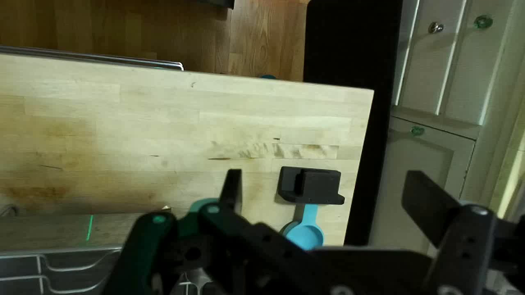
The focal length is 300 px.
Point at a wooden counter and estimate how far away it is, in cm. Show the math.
Location: (143, 135)
Edge pixels: (172, 209), (186, 71)
Apparent size = √((186 - 172)² + (209 - 71)²) = 139 px
Physical size ≈ 19.8 cm
Depth = focal length · physical size / apparent size = 300 · 19.8 / 139 = 42.7 cm
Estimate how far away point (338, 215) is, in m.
0.519
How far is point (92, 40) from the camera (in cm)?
112.0
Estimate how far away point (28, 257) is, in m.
0.361
